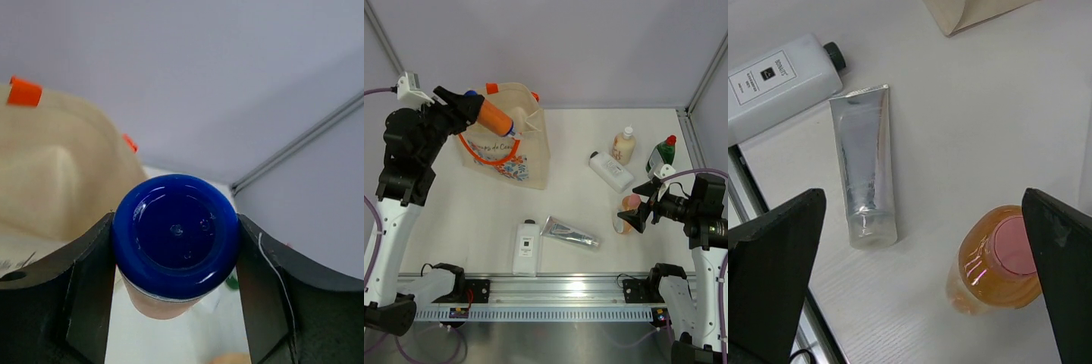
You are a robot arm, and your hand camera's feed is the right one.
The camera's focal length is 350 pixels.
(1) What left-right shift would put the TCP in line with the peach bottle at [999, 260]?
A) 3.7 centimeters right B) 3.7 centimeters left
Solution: A) 3.7 centimeters right
